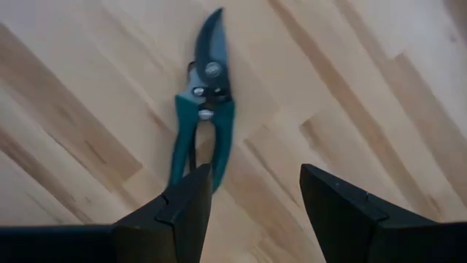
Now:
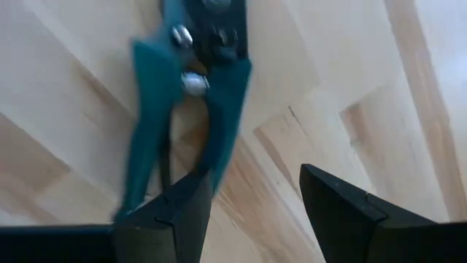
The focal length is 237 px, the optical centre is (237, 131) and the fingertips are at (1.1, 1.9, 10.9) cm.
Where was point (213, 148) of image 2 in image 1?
[219, 151]
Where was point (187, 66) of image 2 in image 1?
[203, 105]
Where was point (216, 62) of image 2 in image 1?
[216, 103]
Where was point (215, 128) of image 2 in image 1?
[219, 139]
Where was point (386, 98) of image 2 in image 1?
[328, 116]
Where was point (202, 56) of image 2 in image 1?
[208, 100]
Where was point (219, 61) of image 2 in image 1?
[217, 102]
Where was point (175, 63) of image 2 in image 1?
[196, 104]
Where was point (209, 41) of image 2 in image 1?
[211, 93]
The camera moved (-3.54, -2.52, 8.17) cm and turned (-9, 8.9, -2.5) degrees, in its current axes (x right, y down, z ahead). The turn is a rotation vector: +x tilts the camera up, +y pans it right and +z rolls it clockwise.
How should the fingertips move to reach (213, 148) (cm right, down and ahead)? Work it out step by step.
Match in image 1: (219, 151)
Lens distortion: small
Without the rotation = (219, 151) rotated by (9, -8.9, 2.5) degrees = (181, 112)
Disparity in y = 112 - 148 = -36 px
Pixels from centre = 112 - 131 = -19 px
Depth = (focal length * move down - pixels from centre * move ahead) / disparity = (237 * (-2.52) - (-19) * 8.17) / (-36) = (-597.24 - (-155.23)) / (-36) = -442.01 / (-36) = 12.3 cm
Right of the camera = (x - centre x) * depth / focal length = (213 - 237) * 12.3 / 237 = -1.2 cm
Down from the camera = (y - centre y) * depth / focal length = (148 - 131) * 12.3 / 237 = 0.9 cm
From the fingertips = (right, down, depth) - fingertips = (-1.2, 0.9, 12.3) - (1.1, 1.9, 10.9) = (-2.3, -1.0, 1.4) cm
Between the fingers? no
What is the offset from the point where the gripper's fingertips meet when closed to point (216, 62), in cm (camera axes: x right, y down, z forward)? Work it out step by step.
Match in image 1: (216, 103)
Lens distortion: small
Without the rotation = (216, 103) rotated by (9, -8.9, 2.5) degrees = (179, 61)
Disparity in x = 179 - 216 = -37 px
Pixels from centre = 179 - 237 = -58 px
Depth = (focal length * move right - pixels from centre * move ahead) / disparity = (237 * (-3.54) - (-58) * 8.17) / (-37) = (-838.98 - (-473.86)) / (-37) = -365.12 / (-37) = 9.9 cm
Right of the camera = (x - centre x) * depth / focal length = (216 - 237) * 9.9 / 237 = -0.9 cm
Down from the camera = (y - centre y) * depth / focal length = (62 - 131) * 9.9 / 237 = -2.9 cm
From the fingertips = (right, down, depth) - fingertips = (-0.9, -2.9, 9.9) - (1.1, 1.9, 10.9) = (-2.0, -4.8, -1.0) cm
Between the fingers? no
